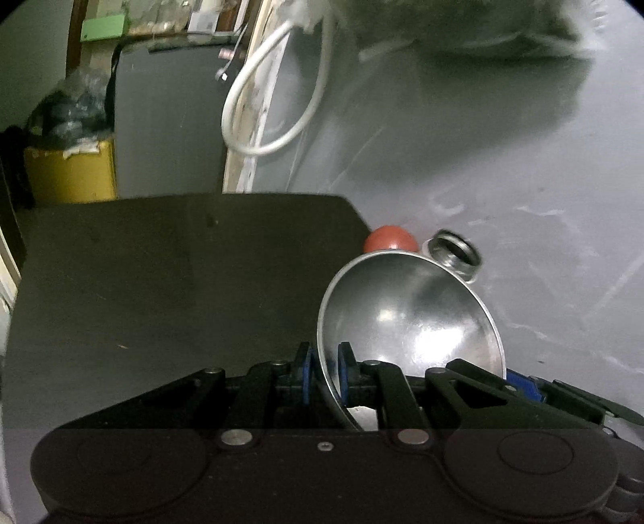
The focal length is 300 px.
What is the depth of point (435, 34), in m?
0.190
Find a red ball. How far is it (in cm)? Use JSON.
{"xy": [391, 240], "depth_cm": 34.2}
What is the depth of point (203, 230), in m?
0.344
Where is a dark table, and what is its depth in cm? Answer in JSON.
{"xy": [161, 282], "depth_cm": 27.5}
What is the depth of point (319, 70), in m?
0.429
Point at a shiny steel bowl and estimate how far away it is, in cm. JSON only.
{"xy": [411, 323], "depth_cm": 19.9}
